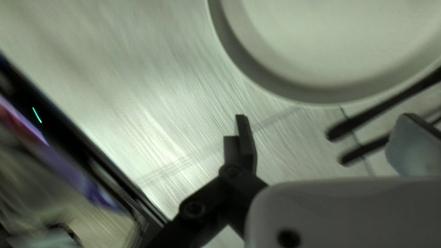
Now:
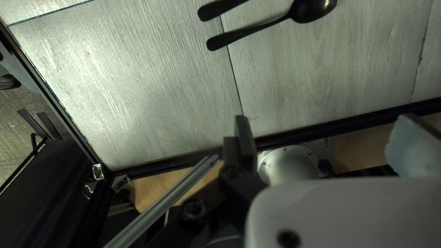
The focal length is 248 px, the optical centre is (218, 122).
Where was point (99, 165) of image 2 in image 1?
out of view
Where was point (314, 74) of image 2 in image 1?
out of view
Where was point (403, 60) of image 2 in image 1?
out of view
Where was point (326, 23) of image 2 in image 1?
out of view
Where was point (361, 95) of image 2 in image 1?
out of view
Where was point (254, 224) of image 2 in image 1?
on the gripper
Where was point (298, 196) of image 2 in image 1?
on the gripper
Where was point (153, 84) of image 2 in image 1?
hidden
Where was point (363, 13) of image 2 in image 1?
out of view
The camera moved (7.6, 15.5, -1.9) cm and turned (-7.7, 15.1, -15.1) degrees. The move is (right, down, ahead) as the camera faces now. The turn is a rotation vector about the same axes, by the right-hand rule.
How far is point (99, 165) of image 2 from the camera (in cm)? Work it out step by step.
Match in image 1: out of view, so can't triangulate
Depth ~ 52.2 cm
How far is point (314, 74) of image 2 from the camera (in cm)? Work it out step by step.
Match in image 1: out of view, so can't triangulate
Depth ~ 42.1 cm
